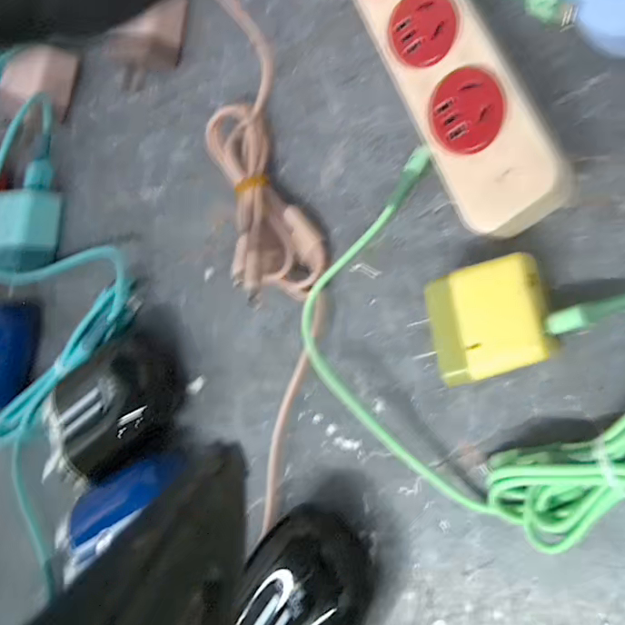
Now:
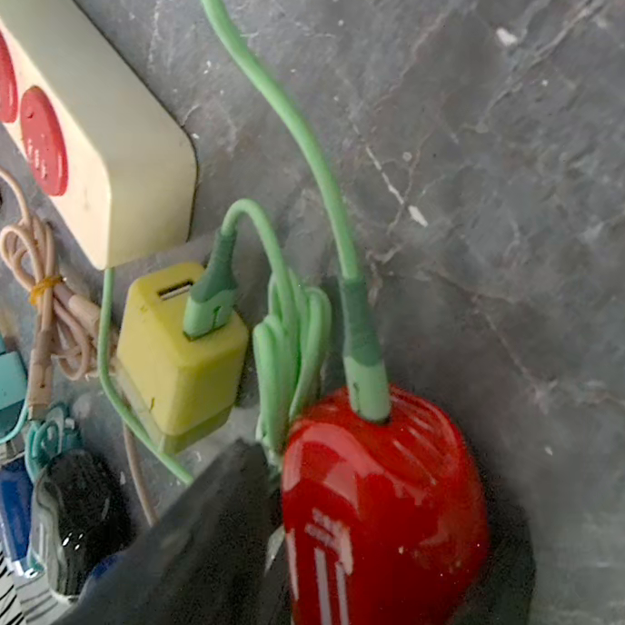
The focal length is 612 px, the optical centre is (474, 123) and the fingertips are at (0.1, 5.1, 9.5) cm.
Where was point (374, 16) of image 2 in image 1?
out of view
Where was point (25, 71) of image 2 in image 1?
[474, 50]
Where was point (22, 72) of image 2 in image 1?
[468, 47]
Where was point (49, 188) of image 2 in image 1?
[449, 143]
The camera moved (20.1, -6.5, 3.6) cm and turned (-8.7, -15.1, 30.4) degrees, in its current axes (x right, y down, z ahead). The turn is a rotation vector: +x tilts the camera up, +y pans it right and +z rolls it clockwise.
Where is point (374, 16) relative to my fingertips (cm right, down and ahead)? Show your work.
Same point in image 1: out of view, so can't triangulate
Depth ~ 14.2 cm
Right of the camera ~ -2.3 cm
Down from the camera ~ -2.3 cm
From the fingertips = (right, down, depth) - fingertips = (-2.3, -2.3, 14.2) - (0.1, 5.1, 9.5) = (-2.4, -7.4, 4.7) cm
Between the fingers? no
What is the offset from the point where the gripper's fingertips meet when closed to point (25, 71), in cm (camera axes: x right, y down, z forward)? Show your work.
Same point in image 1: (474, 50)
Lens distortion: small
Corrected for the turn = (474, 50) rotated by (8.7, 15.1, -30.4) degrees = (569, -79)
Parallax in x = 569 - 25 = 544 px
Pixels from centre = 569 - 474 = 95 px
Depth = (focal length * move right - pixels from centre * move ahead) / parallax = (612 * 20.1 - 95 * 3.6) / 544 = (12301.2 - 342) / 544 = 11959.2 / 544 = 22.0 cm
Right of the camera = (x - centre x) * depth / focal length = (25 - 474) * 22.0 / 612 = -16.1 cm
Down from the camera = (y - centre y) * depth / focal length = (71 - 123) * 22.0 / 612 = -1.9 cm
From the fingertips = (right, down, depth) - fingertips = (-16.1, -1.9, 22.0) - (0.1, 5.1, 9.5) = (-16.2, -7.0, 12.5) cm
Between the fingers? no
